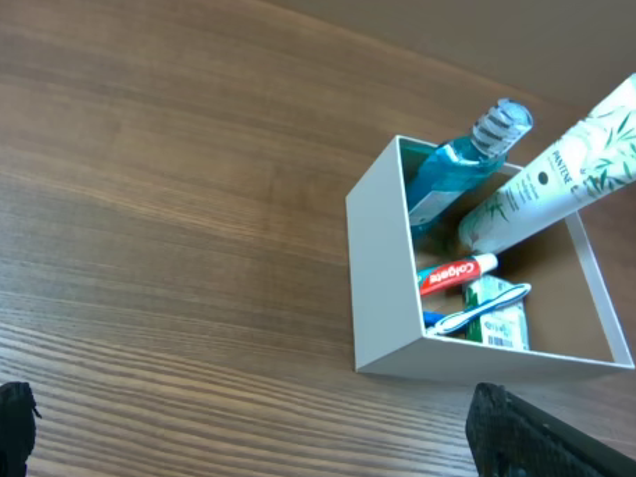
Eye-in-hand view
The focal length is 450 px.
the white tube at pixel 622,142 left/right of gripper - Right
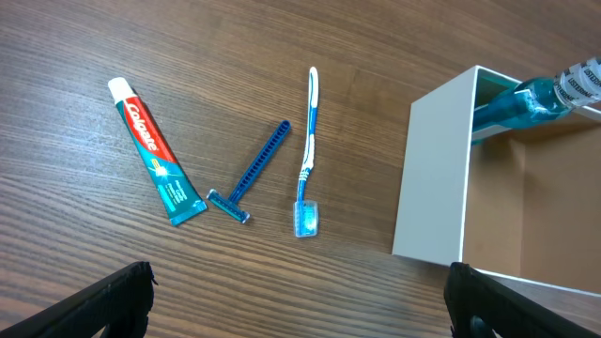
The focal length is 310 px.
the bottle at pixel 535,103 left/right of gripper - Right
